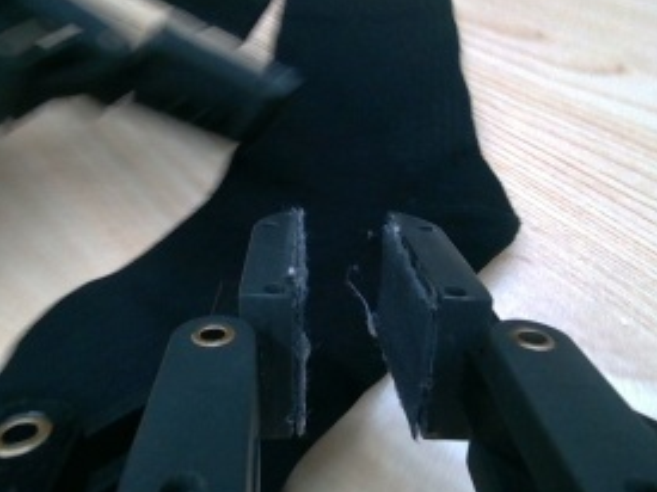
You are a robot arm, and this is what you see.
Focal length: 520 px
<question>How far is the surface at x=414, y=271 from where the picture was taken?
(1) 82 millimetres
(2) 41 millimetres
(3) 163 millimetres</question>
<answer>(1) 82 millimetres</answer>
<question>How far does the surface at x=407, y=75 lie from the point of view of this shot?
(1) 299 millimetres
(2) 195 millimetres</question>
<answer>(2) 195 millimetres</answer>
<question>Could you estimate how far the sock at x=381, y=96 is from the camera?
(1) 189 millimetres
(2) 86 millimetres
(3) 127 millimetres</question>
<answer>(1) 189 millimetres</answer>
<question>whats closer to the camera the surface at x=512, y=237 or the surface at x=464, y=421
(1) the surface at x=464, y=421
(2) the surface at x=512, y=237</question>
<answer>(1) the surface at x=464, y=421</answer>
<question>Is the surface at x=326, y=486 less than 300 millimetres from the camera?
(1) Yes
(2) No</question>
<answer>(1) Yes</answer>
